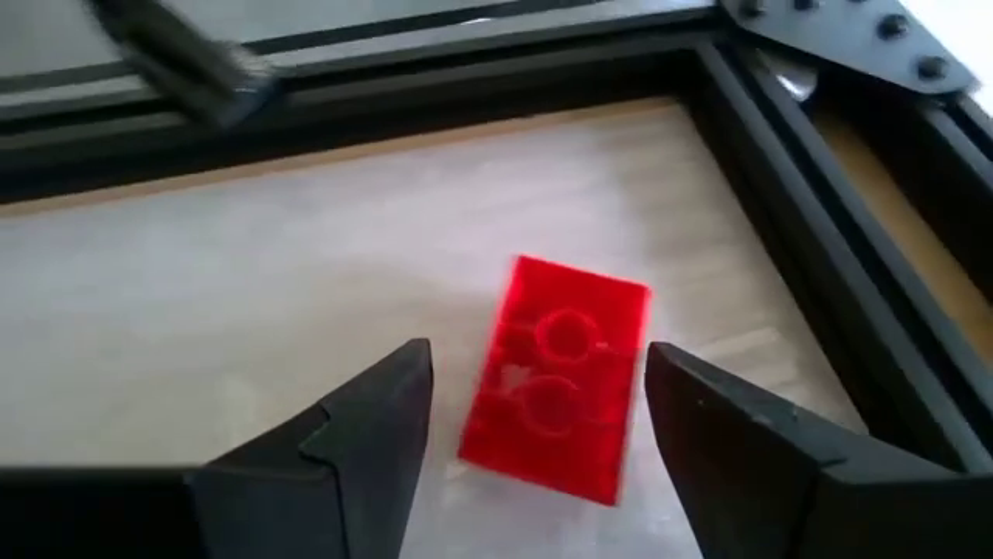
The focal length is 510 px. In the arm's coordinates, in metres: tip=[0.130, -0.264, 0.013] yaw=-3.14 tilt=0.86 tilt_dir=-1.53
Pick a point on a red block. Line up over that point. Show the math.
Red block: pixel (554, 378)
Where the gripper would land: (540, 373)
Error right in the picture ≈ 0.003 m
Error up in the picture ≈ -0.001 m
Picture right, in the arm's axes = (cos(yaw), sin(yaw)) = (cos(-3.14), sin(-3.14)) = (-1.000, -0.002)
Picture up, in the arm's axes = (-sin(yaw), cos(yaw)) = (0.002, -1.000)
Move = error right × picture right + error up × picture up = 0.003 × (-1.000, -0.002) + (-0.001) × (0.002, -1.000) = (-0.003, 0.001) m
Goal = tip + move = (0.130, -0.264) + (-0.003, 0.001) = (0.127, -0.263) m
Length of the move = √((-0.003)² + 0.001²) = 0.003 m
Lined up before moving (within 0.02 m)? 0.003 < 0.02, so yes
